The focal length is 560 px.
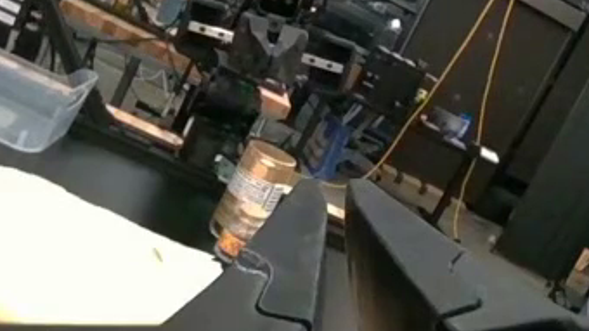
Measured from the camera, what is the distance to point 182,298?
460mm

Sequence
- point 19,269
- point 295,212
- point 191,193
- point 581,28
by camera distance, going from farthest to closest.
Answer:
1. point 581,28
2. point 191,193
3. point 19,269
4. point 295,212

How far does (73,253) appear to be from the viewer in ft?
1.456

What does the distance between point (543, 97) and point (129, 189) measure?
14.405ft

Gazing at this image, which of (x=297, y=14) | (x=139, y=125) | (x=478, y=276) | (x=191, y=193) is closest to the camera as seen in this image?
(x=478, y=276)

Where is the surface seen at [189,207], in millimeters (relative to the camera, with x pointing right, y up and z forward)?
(-125, -48, 679)

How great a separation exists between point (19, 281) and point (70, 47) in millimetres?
403

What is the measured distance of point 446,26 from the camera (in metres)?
4.288

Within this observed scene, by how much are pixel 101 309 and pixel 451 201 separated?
175.90 inches

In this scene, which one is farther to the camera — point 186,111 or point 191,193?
point 186,111

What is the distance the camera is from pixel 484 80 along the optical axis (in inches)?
173.31

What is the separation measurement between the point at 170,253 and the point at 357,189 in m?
0.453

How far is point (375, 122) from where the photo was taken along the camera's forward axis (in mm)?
4092

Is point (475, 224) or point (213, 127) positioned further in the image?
point (475, 224)

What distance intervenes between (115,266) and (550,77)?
14.891ft

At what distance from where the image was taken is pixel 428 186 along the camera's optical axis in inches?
180.46

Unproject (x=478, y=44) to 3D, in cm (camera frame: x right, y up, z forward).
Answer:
(143.0, 94.3, 434.0)

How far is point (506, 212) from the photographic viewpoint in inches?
184.47

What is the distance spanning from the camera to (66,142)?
26.74 inches

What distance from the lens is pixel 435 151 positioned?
450.7cm

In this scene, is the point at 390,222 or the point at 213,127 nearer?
the point at 390,222

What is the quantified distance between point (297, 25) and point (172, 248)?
259mm

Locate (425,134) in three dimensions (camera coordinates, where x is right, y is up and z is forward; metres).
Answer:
(1.027, 0.252, 4.475)
